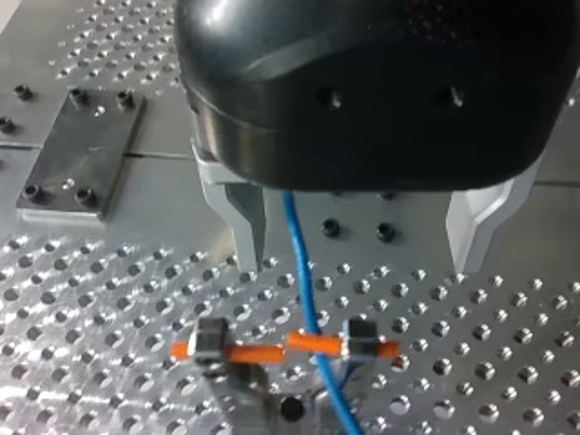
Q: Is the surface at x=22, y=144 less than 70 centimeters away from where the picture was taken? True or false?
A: true
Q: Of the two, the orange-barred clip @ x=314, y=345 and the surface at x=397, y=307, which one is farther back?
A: the surface at x=397, y=307
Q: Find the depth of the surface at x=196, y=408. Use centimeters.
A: 25.5 centimeters
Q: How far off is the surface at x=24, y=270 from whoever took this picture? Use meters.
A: 0.302 meters
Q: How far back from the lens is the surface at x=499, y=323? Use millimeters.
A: 270 millimeters
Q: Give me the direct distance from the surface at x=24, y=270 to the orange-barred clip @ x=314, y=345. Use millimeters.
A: 250 millimeters
